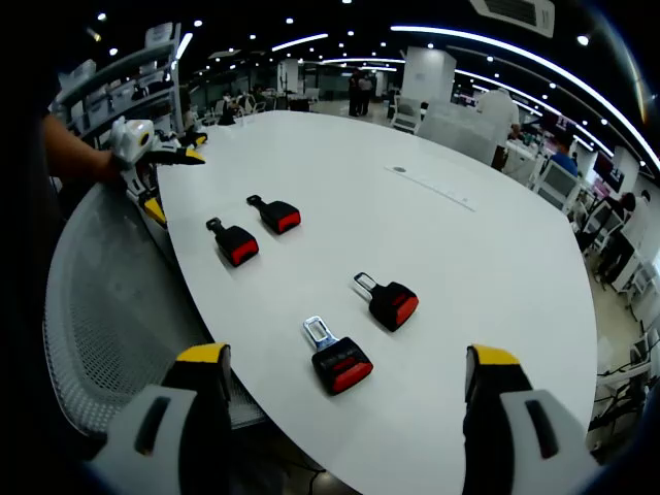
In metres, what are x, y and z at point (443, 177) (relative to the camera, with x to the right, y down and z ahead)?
(0.315, -0.219, 0.560)

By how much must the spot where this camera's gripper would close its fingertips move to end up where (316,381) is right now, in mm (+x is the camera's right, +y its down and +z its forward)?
(-26, 75, 77)

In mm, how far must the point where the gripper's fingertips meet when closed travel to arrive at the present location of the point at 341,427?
128

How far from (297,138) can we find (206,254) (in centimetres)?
45.4

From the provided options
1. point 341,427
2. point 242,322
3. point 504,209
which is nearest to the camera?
point 341,427

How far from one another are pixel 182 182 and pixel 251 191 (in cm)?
18.9

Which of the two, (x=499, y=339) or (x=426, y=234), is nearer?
(x=499, y=339)

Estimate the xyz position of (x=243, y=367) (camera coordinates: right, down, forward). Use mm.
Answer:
(-100, 124, 197)

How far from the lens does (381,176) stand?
19.18 inches

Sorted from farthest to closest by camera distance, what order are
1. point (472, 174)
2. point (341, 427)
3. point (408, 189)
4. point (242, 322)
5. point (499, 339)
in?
point (472, 174), point (408, 189), point (499, 339), point (242, 322), point (341, 427)

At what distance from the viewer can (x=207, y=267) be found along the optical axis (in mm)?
266

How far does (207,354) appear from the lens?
88mm

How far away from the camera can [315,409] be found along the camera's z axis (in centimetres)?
18.2

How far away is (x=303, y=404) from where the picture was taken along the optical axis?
0.184m

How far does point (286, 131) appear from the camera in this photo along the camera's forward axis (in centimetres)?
60.7

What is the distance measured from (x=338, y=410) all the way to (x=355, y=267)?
7.50 inches

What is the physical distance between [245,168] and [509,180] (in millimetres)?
1110

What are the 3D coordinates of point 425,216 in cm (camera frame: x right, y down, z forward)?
(18.1, -7.5, 41.7)

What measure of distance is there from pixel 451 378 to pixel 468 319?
101 millimetres

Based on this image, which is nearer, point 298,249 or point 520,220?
point 298,249

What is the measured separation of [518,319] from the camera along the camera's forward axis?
0.285 metres

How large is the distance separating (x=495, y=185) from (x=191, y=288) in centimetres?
96.6

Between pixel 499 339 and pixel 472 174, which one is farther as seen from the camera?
pixel 472 174

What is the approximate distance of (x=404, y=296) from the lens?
9.84 inches

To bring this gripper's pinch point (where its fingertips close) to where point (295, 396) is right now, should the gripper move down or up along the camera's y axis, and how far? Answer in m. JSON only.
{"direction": "down", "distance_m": 0.088}

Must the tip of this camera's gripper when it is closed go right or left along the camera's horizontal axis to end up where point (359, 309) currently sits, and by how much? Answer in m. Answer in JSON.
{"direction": "right", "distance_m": 0.024}

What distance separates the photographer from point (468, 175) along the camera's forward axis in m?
0.633
